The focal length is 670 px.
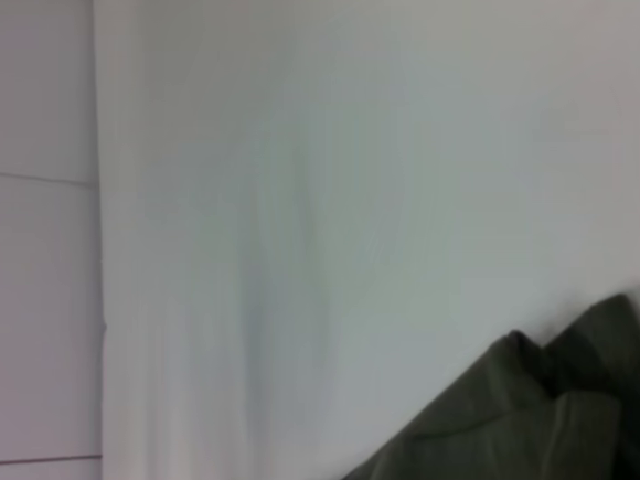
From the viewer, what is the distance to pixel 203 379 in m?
0.549

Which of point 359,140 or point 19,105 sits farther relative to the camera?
point 19,105

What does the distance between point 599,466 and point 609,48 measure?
5.26 inches

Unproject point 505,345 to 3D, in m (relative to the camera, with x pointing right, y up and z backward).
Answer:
(0.069, -0.040, -0.250)

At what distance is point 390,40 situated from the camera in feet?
1.108

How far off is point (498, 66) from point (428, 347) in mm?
120

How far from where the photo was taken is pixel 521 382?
0.242 meters

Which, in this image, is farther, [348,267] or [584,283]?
[348,267]

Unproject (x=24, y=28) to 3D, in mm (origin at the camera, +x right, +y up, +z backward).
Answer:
(-455, 327, -1049)

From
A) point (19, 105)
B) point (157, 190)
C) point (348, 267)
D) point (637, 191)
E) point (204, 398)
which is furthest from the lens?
point (19, 105)

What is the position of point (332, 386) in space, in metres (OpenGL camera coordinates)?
(0.007, -0.079, -0.361)

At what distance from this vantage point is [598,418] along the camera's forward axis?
0.688 feet

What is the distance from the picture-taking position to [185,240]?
2.026 ft

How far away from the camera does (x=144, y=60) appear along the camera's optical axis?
806 millimetres

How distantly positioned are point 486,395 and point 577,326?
5.3 cm

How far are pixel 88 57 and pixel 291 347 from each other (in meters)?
0.844

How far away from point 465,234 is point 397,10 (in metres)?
0.127

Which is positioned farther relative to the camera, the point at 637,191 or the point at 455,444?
the point at 455,444

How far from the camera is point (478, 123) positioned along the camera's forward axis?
274 mm

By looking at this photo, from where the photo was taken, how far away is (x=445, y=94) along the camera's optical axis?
0.294 metres

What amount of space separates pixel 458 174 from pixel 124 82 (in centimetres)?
70.9

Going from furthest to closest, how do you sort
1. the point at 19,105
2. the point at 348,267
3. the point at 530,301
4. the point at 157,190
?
the point at 19,105 → the point at 157,190 → the point at 348,267 → the point at 530,301

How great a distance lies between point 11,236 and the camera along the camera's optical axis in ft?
3.016
